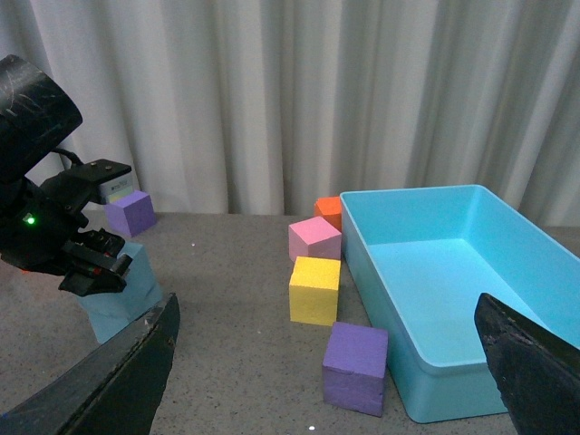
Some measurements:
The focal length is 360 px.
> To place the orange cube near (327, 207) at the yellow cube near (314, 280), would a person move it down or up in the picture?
down
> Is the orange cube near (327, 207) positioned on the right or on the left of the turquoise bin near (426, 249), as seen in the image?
left
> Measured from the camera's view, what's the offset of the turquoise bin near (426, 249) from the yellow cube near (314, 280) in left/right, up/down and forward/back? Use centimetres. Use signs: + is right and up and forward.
(19.7, 2.4, 16.8)
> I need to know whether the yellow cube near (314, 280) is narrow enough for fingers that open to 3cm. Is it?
Nope.
